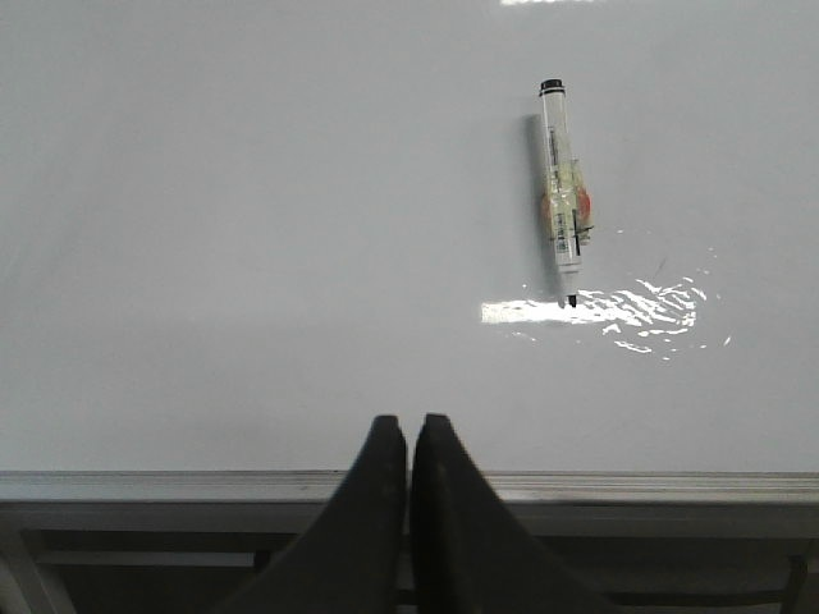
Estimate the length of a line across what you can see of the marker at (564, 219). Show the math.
Physical size ≈ 13.4 cm
Edge pixels: (543, 82), (577, 299)
Apparent size = √((577 - 543)² + (299 - 82)²) = 220 px
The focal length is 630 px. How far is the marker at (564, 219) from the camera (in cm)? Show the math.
Depth = focal length · physical size / apparent size = 630 · 13.4 / 220 = 38.4 cm
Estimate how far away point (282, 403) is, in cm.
39.6
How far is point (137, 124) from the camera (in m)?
0.414
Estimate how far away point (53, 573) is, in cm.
47.3
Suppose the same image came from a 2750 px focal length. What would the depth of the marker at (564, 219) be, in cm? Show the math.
Depth = focal length · physical size / apparent size = 2750 · 13.4 / 220 = 167.5 cm
